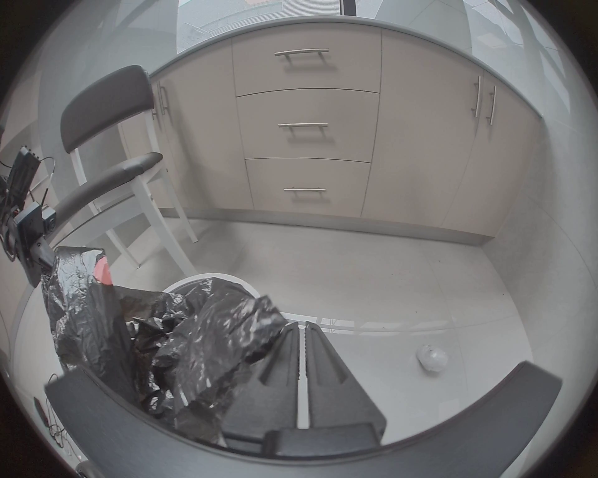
- Depth to the spot at <261, 103>, please.
- about 41.2cm
- how far away is the spot at <434, 302> from the camera in this shot
- about 43.6cm
- Estimate the camera's range to the spot at <385, 148>.
- about 43.8cm
- how far away is the spot at <282, 293> from the camera in this shot
- about 50.5cm
- How far is the spot at <432, 199> from where the picture was taken?
- about 50.2cm
- What's the length of the vector from the spot at <432, 199> to the spot at <171, 142>?
- about 111.1cm
